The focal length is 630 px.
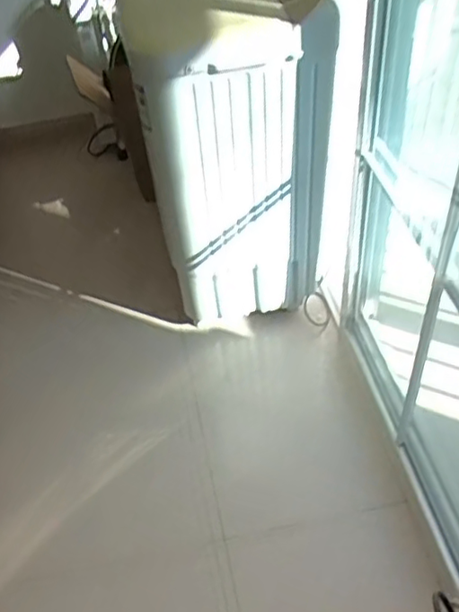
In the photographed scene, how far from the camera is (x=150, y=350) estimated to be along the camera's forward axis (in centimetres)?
186.1

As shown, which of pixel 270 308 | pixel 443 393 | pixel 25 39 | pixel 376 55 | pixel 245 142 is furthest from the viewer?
pixel 25 39

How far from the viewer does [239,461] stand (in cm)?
161.9

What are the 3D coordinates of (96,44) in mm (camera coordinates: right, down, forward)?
(-477, -933, 2294)

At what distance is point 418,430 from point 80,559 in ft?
2.88

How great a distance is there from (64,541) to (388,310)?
107.4 centimetres

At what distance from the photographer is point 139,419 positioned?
1.77 m

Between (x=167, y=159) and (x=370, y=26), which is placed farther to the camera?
(x=167, y=159)

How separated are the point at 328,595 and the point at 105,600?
1.739ft

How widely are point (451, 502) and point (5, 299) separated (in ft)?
4.74

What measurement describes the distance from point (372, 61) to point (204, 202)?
51.1 centimetres

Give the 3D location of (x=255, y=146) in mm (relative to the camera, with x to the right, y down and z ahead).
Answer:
(59, -363, 1468)

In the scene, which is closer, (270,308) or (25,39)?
(270,308)

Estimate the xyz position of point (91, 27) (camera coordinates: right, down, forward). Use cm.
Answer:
(-49.2, -98.4, 227.3)

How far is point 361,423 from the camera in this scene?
5.157 ft

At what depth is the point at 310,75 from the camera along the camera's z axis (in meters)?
1.37

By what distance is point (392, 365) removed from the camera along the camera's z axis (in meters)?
1.77

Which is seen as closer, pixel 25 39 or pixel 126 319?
pixel 126 319

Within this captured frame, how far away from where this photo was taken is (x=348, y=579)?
4.334 ft

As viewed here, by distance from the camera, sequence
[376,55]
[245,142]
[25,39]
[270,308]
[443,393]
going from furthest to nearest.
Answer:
[25,39]
[270,308]
[443,393]
[245,142]
[376,55]

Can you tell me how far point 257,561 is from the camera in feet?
4.53

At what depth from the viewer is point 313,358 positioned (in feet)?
6.15

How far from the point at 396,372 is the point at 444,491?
40.1 cm
